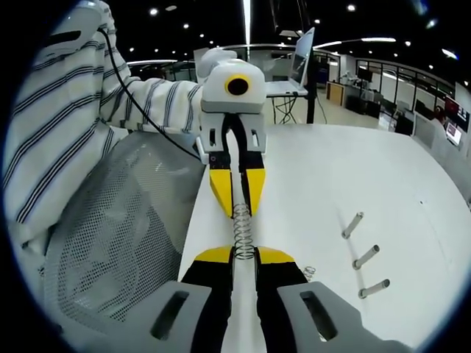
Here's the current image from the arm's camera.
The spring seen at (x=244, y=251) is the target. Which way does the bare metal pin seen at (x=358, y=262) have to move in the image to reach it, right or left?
left
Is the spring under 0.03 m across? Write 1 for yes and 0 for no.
1
